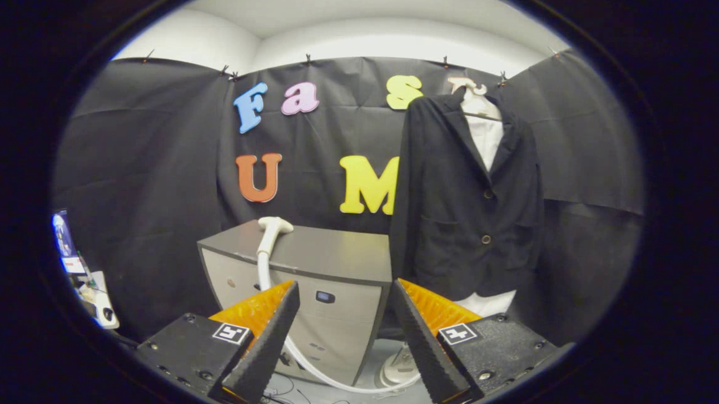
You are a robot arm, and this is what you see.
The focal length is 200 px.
1. Give me the depth of the point at (306, 74). Give it in cm.
91.9 cm
2. Check whether the distance from the camera to the dark blazer at pixel (466, 207) exceeds 90 cm.
No
3. Guess how far the grey cabinet at pixel (320, 269) is from the lens. Give it in cm.
40.3 cm
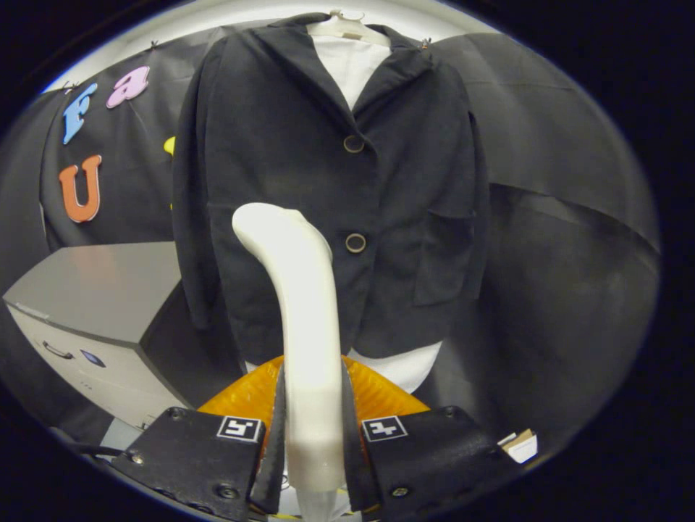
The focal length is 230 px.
4. Give me the depth of the jacket at pixel (283, 167). Give it in cm.
20.8 cm
5. Check whether the distance from the camera to the point at (410, 182) exceeds 10 cm.
Yes
6. Guess how far the point at (347, 130) is from the lens. Give it in cm.
20.9 cm
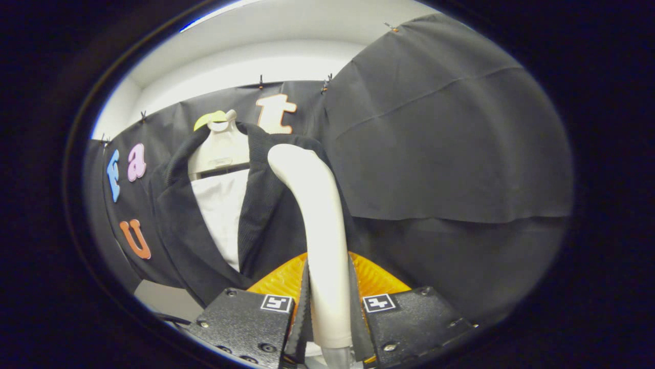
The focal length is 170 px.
7. Give me the depth of the dark ribbed jacket at pixel (261, 204). Give it in cm.
23.9 cm
8. Check whether the distance from the camera to the point at (387, 116) exceeds 60 cm.
No
9. Guess how far the point at (304, 121) is from the lens. Give it in cm.
72.9 cm
